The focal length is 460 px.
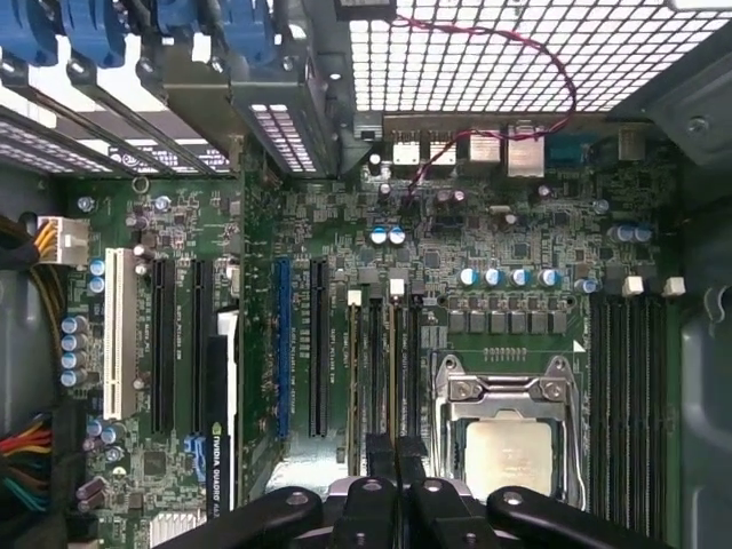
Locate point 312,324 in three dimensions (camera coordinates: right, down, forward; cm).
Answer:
(-2.6, 2.2, 23.1)

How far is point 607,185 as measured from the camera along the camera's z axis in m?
0.23

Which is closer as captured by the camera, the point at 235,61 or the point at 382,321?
the point at 235,61

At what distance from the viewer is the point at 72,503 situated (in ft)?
0.73

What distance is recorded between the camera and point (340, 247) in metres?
0.24

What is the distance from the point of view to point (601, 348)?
0.23 meters

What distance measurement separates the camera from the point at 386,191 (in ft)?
0.75

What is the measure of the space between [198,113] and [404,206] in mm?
115

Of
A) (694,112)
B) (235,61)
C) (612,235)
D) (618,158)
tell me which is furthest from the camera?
(612,235)

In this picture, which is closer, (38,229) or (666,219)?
(38,229)

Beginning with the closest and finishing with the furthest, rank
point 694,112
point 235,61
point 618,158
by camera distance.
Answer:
point 235,61
point 694,112
point 618,158

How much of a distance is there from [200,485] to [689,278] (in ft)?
0.90

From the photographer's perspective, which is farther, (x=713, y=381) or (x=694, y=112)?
(x=713, y=381)

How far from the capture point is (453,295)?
0.23m

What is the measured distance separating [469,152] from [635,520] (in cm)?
20.4

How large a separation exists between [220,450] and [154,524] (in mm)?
99

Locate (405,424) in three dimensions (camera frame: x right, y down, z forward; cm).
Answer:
(2.1, 7.4, 23.3)

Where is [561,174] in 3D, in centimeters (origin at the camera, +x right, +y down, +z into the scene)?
(10.3, -5.6, 23.6)

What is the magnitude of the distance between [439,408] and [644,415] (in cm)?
10.4

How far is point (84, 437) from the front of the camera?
23.0cm

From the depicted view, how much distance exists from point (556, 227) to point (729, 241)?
7.3 cm

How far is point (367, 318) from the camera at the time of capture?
0.23m

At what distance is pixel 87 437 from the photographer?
230 mm
